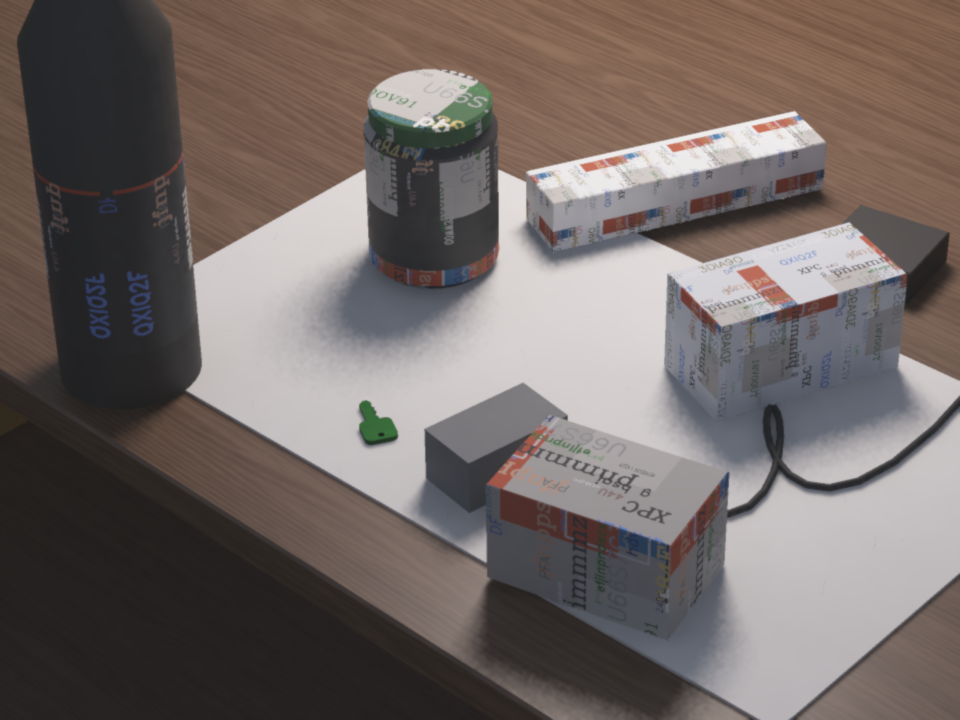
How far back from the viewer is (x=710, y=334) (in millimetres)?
1530

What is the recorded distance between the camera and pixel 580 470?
1.411m

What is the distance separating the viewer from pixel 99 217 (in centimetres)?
149.4

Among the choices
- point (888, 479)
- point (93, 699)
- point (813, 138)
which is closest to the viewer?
point (888, 479)

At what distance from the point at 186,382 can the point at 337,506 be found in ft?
0.494

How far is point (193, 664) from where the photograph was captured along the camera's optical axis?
269.1 centimetres

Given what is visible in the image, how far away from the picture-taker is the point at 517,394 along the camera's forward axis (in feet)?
4.986

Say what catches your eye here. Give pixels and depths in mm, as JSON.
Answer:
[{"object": "box", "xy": [607, 525], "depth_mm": 1372}]

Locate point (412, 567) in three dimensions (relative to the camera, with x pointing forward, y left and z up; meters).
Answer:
(1.452, 0.038, -0.116)

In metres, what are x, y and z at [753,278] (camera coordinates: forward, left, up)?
(1.557, -0.165, 0.049)

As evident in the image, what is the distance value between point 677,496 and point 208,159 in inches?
22.15

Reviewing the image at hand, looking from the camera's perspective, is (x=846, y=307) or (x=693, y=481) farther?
(x=846, y=307)

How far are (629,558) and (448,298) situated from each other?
341mm

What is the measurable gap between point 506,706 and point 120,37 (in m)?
0.428

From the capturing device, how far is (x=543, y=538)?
1401 mm

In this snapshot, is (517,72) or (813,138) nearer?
(813,138)

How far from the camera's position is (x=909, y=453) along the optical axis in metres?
1.524

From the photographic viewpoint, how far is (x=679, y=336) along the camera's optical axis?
157.1cm
